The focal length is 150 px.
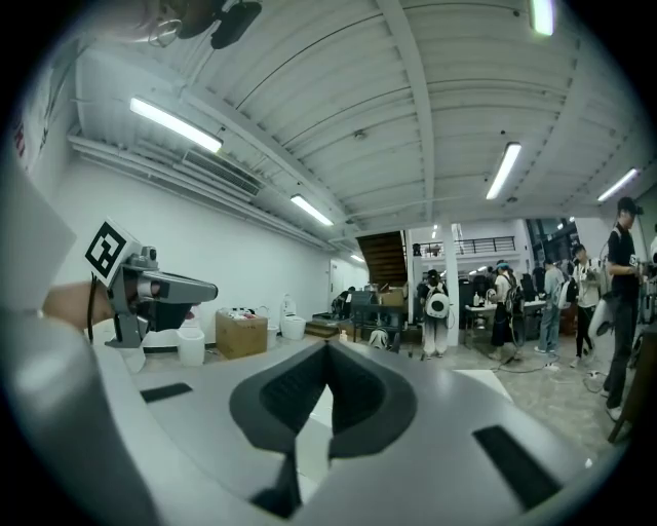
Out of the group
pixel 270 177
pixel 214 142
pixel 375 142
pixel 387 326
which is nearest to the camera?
pixel 214 142

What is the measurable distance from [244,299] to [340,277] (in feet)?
13.449

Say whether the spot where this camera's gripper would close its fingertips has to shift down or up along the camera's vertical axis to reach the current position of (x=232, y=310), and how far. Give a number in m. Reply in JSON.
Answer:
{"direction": "down", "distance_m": 0.805}

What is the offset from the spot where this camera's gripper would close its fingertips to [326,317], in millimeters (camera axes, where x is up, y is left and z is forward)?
(-1764, 92, 4884)

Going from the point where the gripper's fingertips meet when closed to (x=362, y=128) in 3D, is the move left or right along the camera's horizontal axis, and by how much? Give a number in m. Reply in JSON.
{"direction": "right", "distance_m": 0.398}

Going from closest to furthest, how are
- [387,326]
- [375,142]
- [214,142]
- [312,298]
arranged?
1. [214,142]
2. [375,142]
3. [387,326]
4. [312,298]

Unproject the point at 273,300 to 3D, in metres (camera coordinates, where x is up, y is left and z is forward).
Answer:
(-0.903, 1.374, 3.596)

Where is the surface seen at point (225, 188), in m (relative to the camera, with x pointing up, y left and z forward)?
(1.253, 1.746, 2.148)

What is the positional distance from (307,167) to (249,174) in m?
0.891

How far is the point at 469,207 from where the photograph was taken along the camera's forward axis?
2.679 metres

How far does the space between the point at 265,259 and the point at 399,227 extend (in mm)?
3395

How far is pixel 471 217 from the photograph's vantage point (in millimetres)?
2759

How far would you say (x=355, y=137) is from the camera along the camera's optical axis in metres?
1.563

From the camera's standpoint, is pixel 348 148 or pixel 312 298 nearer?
pixel 348 148

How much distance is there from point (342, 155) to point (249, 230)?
2.456 metres

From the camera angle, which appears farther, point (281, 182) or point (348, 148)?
point (281, 182)

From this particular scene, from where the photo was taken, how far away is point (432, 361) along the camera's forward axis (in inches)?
79.76

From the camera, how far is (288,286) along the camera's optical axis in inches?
159.98

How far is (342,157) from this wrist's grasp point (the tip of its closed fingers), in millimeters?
2440

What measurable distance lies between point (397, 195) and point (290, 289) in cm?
342.1

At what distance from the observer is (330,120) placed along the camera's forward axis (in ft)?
4.558

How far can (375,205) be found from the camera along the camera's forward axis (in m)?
3.231

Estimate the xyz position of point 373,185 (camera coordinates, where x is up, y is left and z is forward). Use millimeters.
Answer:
(1396, -772, 2540)

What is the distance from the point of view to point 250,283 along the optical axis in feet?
10.279

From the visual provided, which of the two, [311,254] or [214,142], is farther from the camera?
[311,254]

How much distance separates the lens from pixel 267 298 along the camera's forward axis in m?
3.445

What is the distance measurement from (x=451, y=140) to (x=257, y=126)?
2424 mm
